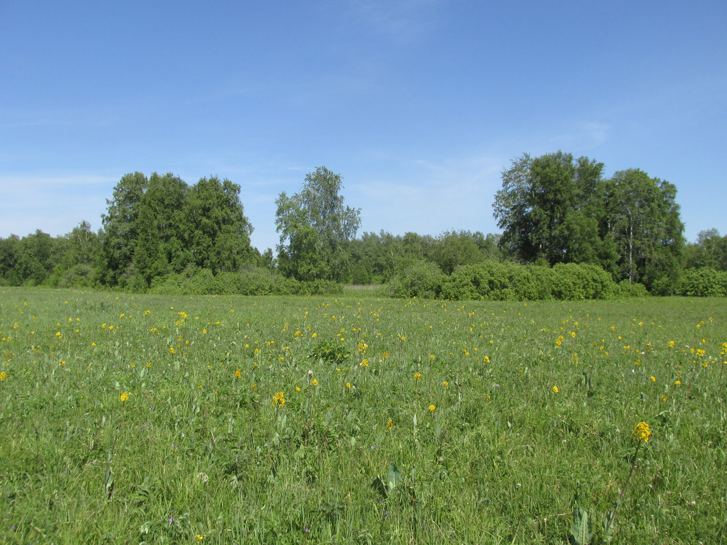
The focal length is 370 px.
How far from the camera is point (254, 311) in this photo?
40.1ft

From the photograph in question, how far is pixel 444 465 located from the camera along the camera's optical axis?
283cm

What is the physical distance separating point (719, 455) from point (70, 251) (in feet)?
257

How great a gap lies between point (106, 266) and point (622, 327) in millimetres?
51789

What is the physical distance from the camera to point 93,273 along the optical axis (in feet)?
157

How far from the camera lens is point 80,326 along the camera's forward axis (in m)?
8.13

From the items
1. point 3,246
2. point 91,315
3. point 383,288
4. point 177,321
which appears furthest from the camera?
point 3,246

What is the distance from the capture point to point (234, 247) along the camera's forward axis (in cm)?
3997

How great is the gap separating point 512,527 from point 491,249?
7568 cm

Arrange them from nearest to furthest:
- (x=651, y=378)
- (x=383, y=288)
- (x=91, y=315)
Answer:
(x=651, y=378) → (x=91, y=315) → (x=383, y=288)

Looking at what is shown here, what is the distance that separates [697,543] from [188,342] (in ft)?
21.6

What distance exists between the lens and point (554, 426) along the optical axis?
135 inches

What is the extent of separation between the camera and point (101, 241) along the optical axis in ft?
152

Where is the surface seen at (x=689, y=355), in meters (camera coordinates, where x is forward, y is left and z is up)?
(6.71, -5.88, -1.49)

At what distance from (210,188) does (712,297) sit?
50.7 metres

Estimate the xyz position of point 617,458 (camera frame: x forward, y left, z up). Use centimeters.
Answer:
(293, -200, -147)

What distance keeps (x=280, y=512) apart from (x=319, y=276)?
113ft

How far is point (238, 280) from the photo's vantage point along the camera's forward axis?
1220 inches

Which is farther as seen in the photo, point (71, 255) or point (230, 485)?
point (71, 255)

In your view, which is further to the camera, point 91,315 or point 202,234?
point 202,234

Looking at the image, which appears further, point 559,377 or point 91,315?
point 91,315

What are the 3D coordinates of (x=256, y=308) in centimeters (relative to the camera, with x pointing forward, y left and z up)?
(1366, 392, -131)

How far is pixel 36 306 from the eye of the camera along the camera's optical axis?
41.1 ft
